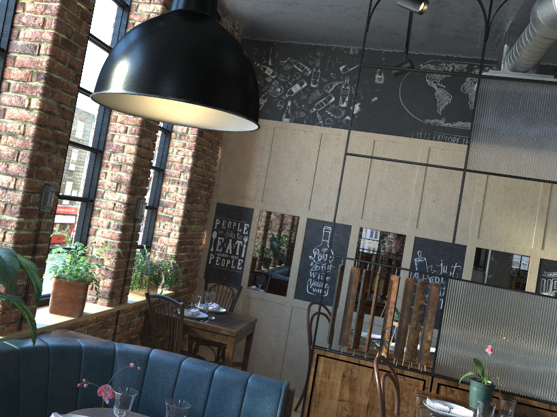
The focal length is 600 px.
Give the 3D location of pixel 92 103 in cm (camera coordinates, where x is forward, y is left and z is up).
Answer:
(381, 122, 69)

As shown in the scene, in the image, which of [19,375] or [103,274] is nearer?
[19,375]

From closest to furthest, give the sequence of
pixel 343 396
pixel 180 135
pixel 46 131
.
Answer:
pixel 46 131
pixel 343 396
pixel 180 135

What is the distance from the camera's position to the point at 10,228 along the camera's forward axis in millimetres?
2744

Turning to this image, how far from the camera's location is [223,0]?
495 centimetres

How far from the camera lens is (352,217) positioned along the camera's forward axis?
224 inches

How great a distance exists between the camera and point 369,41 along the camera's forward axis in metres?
5.56

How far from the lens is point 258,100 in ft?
5.84

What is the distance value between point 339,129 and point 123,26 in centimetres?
245

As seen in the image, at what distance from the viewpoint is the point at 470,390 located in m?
3.68

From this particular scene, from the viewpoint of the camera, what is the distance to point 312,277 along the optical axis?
5.74m

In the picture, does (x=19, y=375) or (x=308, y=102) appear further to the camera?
(x=308, y=102)

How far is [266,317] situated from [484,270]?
1.96 metres

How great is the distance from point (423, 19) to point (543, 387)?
2749mm

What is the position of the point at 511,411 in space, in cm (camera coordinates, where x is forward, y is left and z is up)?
(346, -123, -108)

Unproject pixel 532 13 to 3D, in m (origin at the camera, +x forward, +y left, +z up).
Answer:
(3.65, -1.46, 1.14)

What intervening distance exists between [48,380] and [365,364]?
199 cm

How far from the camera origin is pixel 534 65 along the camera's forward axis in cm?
442

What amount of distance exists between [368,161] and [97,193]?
8.84 ft

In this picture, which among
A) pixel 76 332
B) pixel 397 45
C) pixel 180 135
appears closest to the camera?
pixel 76 332

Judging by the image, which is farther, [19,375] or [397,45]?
[397,45]

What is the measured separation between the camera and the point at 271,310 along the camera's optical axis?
228 inches

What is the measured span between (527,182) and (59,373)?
4264 millimetres
